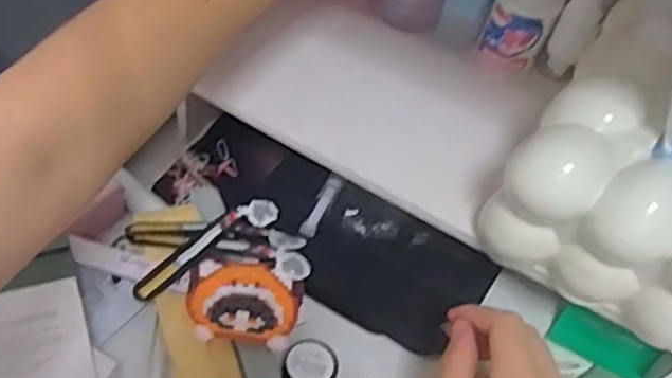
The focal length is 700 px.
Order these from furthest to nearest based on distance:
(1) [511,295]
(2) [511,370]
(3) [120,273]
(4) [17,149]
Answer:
(1) [511,295], (3) [120,273], (2) [511,370], (4) [17,149]

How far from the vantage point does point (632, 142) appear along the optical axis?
0.407 meters

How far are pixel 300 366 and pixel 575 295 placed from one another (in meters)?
0.166

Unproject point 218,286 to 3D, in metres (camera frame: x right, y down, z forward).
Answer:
(-0.078, 0.064, 0.453)

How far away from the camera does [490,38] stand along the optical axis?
533 millimetres

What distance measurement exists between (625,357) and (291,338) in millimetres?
217

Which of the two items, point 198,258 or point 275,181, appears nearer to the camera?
point 198,258

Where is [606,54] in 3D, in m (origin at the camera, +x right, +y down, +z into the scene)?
(0.153, -0.077, 0.456)

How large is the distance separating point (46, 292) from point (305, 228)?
0.610 feet

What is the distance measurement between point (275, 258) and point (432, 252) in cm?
11.3

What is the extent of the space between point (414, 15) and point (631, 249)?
246 millimetres

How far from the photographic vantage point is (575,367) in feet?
1.622

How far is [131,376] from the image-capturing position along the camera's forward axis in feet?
1.434

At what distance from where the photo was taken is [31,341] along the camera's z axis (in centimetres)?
40.9

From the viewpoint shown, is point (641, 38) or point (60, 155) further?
point (641, 38)

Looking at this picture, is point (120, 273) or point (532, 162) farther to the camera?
point (120, 273)

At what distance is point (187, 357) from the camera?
1.394ft

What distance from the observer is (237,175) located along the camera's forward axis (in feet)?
1.808

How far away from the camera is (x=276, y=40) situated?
0.530 meters

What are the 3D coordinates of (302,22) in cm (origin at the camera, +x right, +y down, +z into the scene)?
(-2.8, -12.3, 53.8)

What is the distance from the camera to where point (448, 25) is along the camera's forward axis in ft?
1.821

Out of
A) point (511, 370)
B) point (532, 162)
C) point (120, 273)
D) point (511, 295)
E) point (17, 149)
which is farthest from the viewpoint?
point (511, 295)

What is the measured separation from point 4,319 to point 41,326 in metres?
0.025
